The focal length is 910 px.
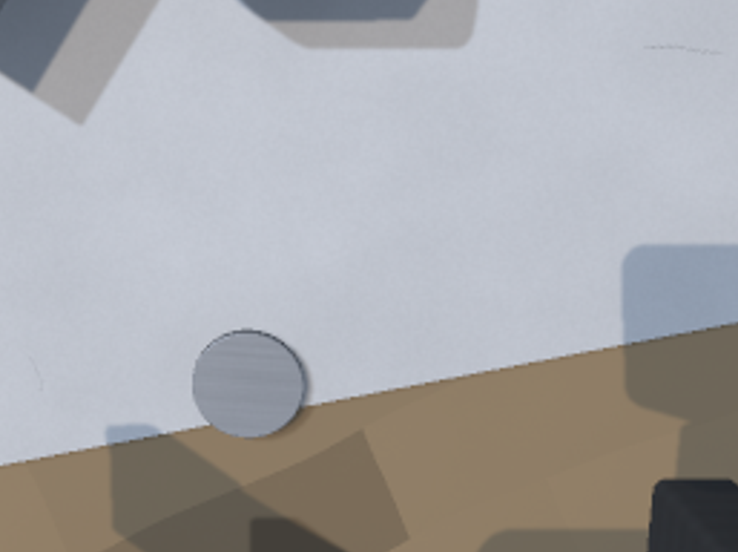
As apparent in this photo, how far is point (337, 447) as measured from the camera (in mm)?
161

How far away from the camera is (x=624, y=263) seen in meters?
0.155

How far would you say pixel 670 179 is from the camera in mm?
152

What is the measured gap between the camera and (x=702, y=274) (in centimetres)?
15.7

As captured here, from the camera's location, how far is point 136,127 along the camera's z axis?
0.140 meters

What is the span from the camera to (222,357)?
0.495 feet

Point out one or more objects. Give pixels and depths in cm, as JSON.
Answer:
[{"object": "coin", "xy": [248, 383], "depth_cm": 15.3}]
